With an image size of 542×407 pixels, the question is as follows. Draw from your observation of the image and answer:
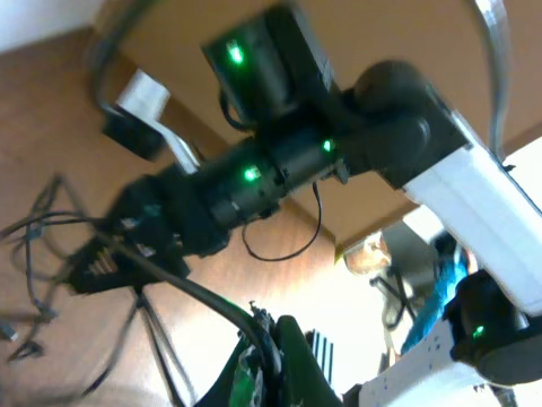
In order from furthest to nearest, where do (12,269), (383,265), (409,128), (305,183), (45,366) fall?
(383,265) > (12,269) > (45,366) > (305,183) > (409,128)

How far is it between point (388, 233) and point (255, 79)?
2.775m

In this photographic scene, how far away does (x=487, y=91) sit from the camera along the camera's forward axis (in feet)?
2.379

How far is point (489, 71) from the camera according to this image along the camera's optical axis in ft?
2.317

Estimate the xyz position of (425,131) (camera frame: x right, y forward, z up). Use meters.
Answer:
(0.095, 0.224, 0.044)

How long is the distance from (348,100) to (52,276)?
0.441 m

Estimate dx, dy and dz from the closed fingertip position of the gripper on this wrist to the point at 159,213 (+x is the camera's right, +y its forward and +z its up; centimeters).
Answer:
(-7.0, 13.2, 2.8)

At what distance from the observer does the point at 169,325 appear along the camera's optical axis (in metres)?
0.548

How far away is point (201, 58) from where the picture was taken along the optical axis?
83.0cm

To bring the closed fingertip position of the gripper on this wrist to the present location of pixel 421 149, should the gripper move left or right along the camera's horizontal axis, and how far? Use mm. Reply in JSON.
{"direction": "right", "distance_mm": 95}

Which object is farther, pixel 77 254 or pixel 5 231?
pixel 5 231

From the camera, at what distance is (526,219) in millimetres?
265

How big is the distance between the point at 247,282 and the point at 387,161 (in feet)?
1.692

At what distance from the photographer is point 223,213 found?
0.828ft

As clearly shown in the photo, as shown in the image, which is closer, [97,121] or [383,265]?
[97,121]

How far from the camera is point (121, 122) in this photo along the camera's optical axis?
0.255 meters

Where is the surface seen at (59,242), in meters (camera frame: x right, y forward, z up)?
(-0.291, 0.509, -0.054)

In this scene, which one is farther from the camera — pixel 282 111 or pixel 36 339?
pixel 36 339

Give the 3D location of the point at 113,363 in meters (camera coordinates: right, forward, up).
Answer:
(-0.200, 0.468, -0.203)

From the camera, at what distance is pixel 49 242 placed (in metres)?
0.500

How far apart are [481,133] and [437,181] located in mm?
636

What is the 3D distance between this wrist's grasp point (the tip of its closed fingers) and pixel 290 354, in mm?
24

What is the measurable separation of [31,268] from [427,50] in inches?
29.99

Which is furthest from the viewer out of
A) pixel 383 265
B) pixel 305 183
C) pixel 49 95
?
pixel 383 265

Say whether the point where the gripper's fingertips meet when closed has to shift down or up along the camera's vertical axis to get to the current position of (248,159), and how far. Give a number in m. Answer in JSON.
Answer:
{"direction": "up", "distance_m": 0.064}

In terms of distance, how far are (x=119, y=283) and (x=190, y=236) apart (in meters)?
0.052

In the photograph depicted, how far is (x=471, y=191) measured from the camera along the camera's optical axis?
0.255m
